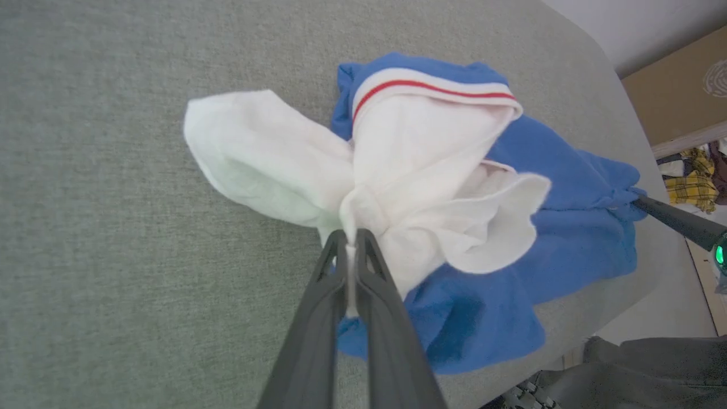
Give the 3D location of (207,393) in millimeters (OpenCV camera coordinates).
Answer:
(-61, 79, 108)

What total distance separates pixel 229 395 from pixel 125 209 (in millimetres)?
84

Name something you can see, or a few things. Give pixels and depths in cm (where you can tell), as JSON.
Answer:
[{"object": "cardboard box", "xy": [676, 79]}, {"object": "bunched white sleeve fabric", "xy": [363, 187], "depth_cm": 10.1}]

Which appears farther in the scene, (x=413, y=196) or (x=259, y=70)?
(x=259, y=70)

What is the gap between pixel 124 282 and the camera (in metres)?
0.100

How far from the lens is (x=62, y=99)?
0.100 m

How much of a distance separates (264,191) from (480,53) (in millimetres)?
222

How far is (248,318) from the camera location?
0.117 metres

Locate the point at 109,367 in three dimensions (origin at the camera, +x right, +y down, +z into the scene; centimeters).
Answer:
(-9.0, 6.1, 9.5)

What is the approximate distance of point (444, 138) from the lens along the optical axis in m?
0.113

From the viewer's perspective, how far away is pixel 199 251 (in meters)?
0.112

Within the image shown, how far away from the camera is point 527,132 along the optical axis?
20.2 centimetres

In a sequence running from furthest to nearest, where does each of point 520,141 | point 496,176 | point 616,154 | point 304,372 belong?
point 616,154
point 520,141
point 496,176
point 304,372

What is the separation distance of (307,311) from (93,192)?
9.5cm

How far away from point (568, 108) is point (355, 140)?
0.957ft

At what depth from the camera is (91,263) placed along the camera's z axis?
0.096 metres

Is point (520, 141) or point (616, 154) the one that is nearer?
point (520, 141)

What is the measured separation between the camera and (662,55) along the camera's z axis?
2.858ft
